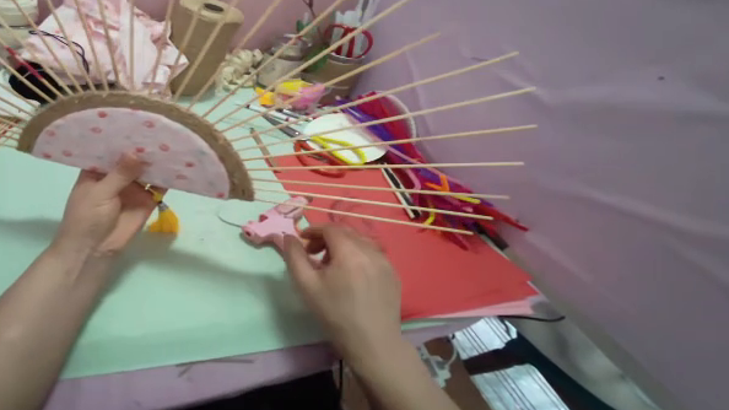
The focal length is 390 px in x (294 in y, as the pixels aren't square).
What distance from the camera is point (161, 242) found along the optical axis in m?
0.390

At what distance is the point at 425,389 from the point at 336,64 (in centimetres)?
58.4

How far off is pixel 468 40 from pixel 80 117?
50.9 centimetres

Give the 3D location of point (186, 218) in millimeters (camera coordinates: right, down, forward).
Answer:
(-195, 29, 420)

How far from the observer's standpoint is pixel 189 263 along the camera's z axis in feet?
1.284

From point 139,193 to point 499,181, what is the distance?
427 millimetres

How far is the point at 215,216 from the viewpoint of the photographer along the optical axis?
17.19 inches

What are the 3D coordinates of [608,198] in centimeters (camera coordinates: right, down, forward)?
(21.7, -1.7, 47.8)

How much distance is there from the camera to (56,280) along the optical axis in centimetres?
25.2

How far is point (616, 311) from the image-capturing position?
1.686ft

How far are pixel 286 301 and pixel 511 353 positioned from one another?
0.729m

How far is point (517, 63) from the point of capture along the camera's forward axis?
50.4 cm

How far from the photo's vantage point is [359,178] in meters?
0.593

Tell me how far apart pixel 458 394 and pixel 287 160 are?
0.642 meters

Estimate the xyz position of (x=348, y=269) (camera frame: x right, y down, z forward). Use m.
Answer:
(-0.016, 0.064, 0.337)

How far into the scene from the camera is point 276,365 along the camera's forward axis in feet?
1.225

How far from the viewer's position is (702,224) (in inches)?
17.29

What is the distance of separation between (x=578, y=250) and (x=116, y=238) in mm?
457
